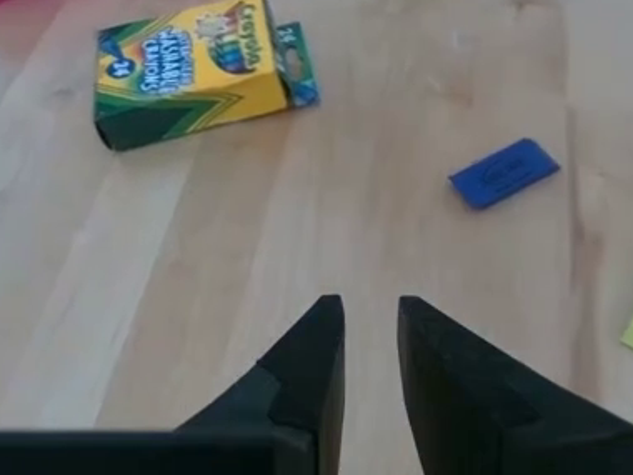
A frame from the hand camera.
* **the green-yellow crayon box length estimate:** 119 mm
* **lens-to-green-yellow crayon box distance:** 281 mm
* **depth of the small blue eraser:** 250 mm
